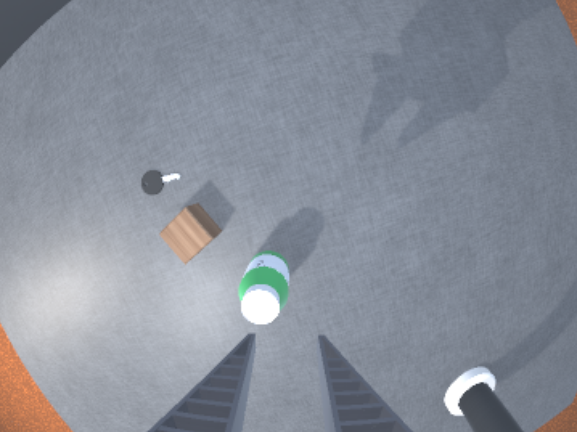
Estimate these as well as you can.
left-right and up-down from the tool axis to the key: 14.3 centimeters left, 7.4 centimeters up.
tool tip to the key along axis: 17.1 centimeters.
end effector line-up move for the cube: 9.2 centimeters left, 2.6 centimeters up.
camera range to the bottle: 21.7 centimeters.
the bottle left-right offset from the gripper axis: 1.8 centimeters left.
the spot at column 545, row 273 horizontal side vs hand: Right.
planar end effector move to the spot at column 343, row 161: 5.5 centimeters right, 9.2 centimeters up.
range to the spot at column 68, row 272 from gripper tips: 35.4 centimeters.
